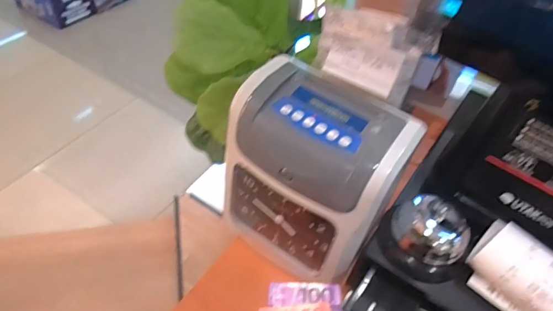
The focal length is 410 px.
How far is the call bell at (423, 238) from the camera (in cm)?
45.0
